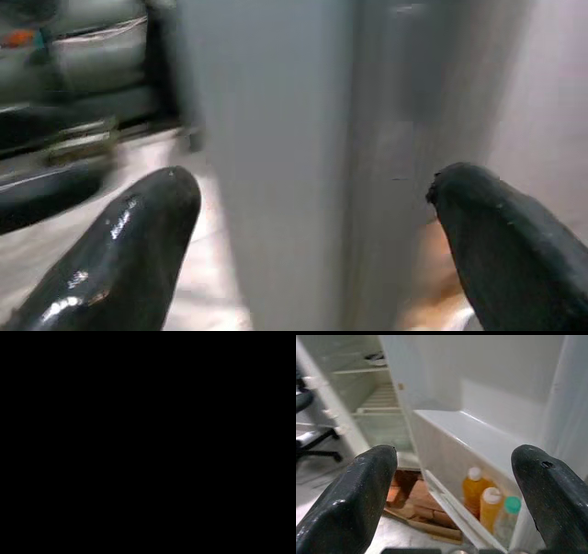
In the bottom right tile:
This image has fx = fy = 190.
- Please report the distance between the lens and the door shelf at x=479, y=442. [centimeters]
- approximately 34.4 cm
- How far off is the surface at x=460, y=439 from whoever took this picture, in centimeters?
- approximately 35.9 cm
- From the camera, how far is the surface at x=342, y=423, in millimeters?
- approximately 784 mm
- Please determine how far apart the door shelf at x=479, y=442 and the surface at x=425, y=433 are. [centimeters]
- approximately 21.1 cm
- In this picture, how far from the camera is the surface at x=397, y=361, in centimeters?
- approximately 40.7 cm
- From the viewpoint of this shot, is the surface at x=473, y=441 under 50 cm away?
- yes
